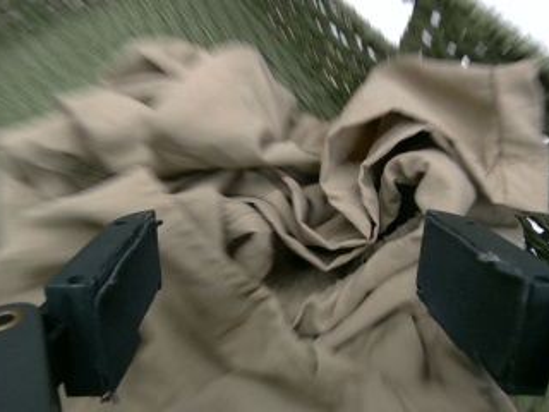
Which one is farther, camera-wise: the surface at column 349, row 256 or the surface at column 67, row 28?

The surface at column 67, row 28

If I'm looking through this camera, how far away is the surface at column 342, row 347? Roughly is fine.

18 cm

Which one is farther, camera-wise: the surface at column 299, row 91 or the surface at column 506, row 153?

The surface at column 299, row 91

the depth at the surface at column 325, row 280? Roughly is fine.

22 cm

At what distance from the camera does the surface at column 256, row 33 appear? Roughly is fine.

32 cm

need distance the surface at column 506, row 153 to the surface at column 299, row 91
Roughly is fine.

15 cm

